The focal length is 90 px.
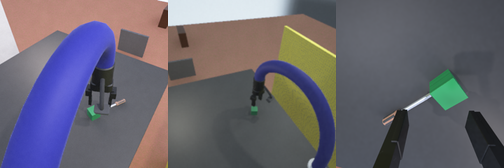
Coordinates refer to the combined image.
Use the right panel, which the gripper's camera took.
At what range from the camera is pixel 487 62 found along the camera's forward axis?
15.5cm

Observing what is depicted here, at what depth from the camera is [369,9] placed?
0.137 meters

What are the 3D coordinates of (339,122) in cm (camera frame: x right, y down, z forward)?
(-21.0, 9.9, 25.3)

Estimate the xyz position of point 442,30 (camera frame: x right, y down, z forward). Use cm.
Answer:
(3.3, -8.0, 14.0)

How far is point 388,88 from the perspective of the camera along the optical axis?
7.64 inches

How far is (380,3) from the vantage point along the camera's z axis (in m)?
0.133

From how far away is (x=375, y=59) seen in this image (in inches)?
6.66

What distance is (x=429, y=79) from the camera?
17.7 cm

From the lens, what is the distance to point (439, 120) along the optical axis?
0.729 feet

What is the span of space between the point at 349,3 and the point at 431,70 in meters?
0.152

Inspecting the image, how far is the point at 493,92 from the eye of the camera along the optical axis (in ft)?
0.582

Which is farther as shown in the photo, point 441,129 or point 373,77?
point 441,129

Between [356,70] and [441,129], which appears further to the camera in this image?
[441,129]

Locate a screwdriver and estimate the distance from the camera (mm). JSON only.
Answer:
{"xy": [391, 116], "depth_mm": 205}

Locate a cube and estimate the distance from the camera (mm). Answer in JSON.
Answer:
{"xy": [447, 90], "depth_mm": 138}

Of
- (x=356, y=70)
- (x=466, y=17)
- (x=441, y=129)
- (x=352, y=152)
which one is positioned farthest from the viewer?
(x=352, y=152)

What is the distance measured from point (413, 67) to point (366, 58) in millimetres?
86

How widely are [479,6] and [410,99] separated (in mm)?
187

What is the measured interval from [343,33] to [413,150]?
0.327 m
